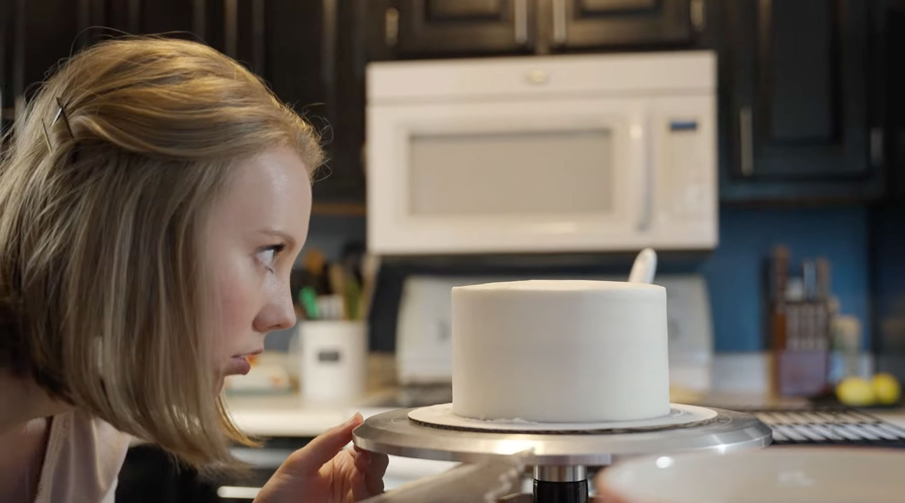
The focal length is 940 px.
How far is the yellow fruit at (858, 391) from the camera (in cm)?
220.9
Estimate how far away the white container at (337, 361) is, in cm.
243.9
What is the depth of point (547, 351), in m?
0.655
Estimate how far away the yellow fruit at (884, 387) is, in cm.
220.3
